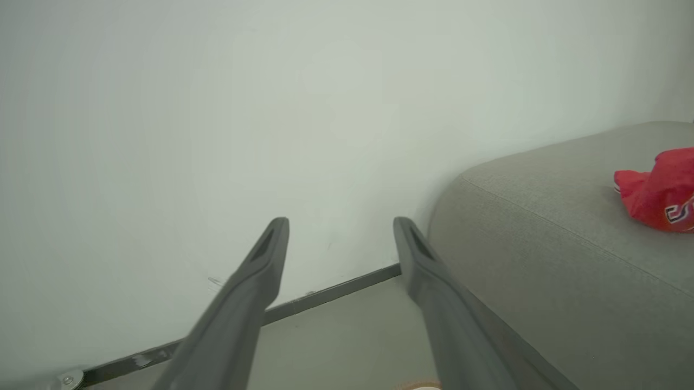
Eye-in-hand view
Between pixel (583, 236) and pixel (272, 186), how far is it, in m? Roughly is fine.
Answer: 0.50 meters
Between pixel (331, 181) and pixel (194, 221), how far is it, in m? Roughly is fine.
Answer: 0.26 meters
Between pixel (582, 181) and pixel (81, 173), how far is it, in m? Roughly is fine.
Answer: 0.80 meters
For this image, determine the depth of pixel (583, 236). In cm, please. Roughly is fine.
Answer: 36 centimeters
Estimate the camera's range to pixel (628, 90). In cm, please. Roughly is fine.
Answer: 78 centimeters
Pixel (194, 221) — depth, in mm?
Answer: 460 millimeters
